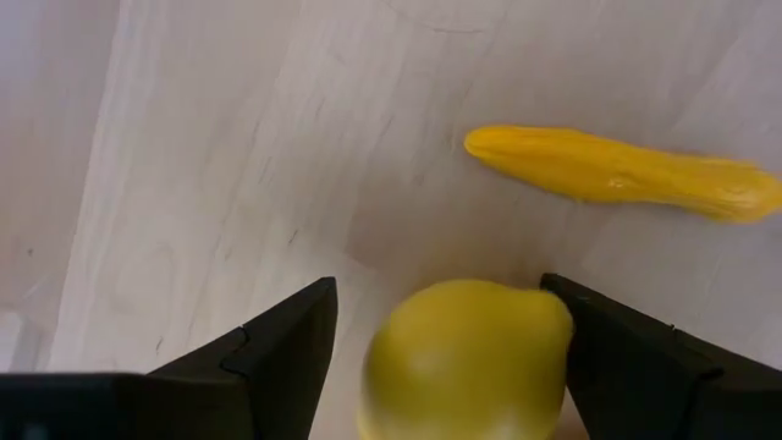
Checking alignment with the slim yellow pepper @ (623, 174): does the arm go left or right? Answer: right
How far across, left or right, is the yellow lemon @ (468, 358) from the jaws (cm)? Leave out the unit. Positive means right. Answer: 0.5
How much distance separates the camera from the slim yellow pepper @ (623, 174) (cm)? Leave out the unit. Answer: 8.3
